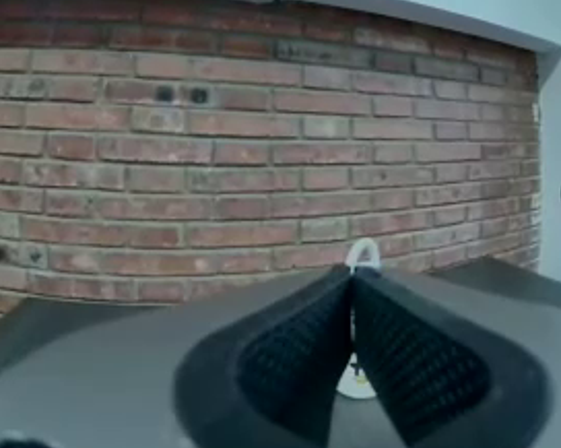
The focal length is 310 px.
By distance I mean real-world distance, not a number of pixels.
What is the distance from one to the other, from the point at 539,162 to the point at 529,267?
14.68 inches

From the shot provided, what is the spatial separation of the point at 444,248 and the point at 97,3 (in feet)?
3.447

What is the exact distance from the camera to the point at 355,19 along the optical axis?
0.626 m

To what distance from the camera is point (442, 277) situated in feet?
2.479

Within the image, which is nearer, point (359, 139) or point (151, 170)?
point (151, 170)

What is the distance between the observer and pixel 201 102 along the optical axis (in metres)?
0.631

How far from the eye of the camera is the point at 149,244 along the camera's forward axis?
684 mm

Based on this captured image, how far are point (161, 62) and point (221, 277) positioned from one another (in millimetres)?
474

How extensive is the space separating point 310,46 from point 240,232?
0.448m

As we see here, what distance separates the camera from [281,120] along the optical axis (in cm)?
66.4

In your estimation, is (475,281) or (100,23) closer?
(100,23)

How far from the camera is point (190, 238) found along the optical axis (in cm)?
69.4

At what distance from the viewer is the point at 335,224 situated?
73.6 centimetres

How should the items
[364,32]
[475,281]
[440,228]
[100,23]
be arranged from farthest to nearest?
[440,228], [475,281], [364,32], [100,23]

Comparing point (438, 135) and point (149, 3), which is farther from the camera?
point (438, 135)

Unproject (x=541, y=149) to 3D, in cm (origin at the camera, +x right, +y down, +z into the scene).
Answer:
(87.8, -19.5, 80.8)

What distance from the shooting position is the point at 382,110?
69.3 cm

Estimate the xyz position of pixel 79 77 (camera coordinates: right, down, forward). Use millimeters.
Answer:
(-443, -272, 584)

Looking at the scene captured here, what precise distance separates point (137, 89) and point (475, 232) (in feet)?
3.105

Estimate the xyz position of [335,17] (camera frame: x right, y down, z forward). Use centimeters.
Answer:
(11.4, -48.4, 61.9)

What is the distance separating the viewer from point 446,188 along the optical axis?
0.769 metres

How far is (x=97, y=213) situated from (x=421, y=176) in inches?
29.79

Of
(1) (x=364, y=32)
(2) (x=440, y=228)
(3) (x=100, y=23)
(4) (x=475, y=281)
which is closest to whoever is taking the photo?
(3) (x=100, y=23)
